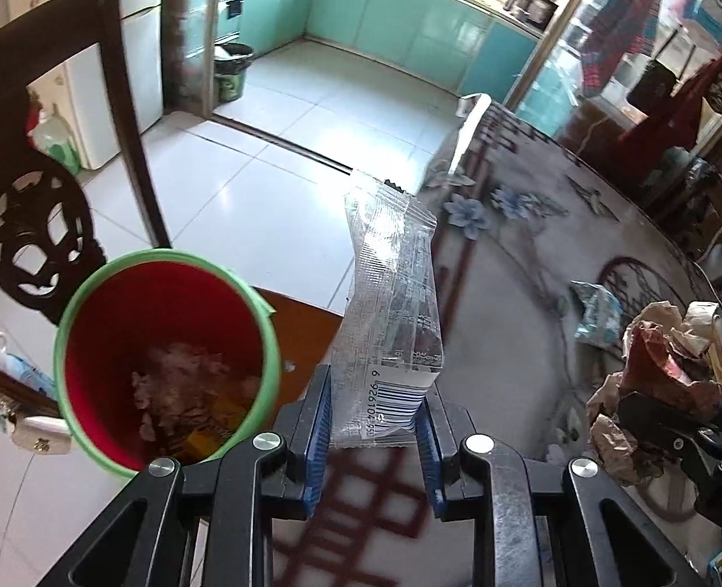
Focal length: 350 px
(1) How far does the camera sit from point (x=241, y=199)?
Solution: 1254 mm
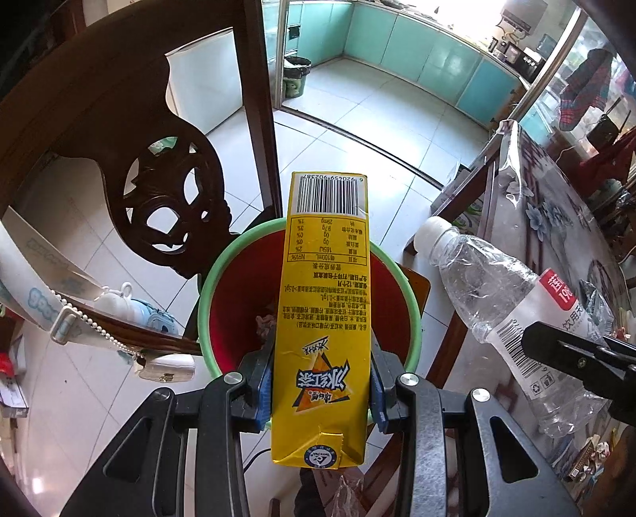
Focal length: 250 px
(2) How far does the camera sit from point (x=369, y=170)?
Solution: 1224 mm
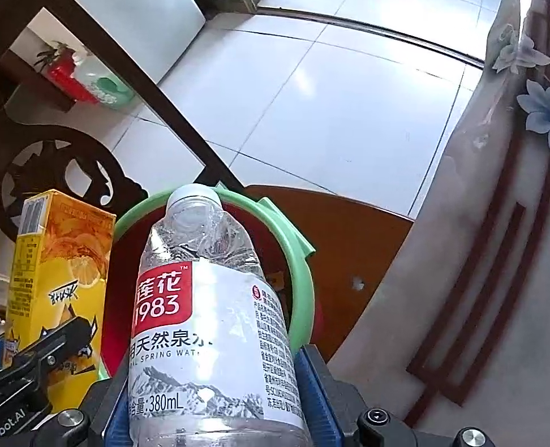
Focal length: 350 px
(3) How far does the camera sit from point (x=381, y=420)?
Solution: 74 mm
